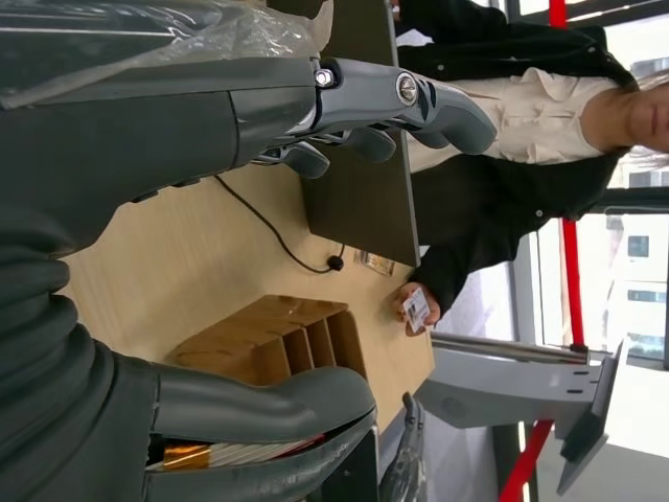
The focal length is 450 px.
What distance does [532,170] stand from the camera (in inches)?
29.91

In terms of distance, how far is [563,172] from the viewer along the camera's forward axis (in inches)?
29.17

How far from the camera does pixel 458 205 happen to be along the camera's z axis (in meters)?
0.829

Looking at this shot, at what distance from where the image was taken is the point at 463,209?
828 mm
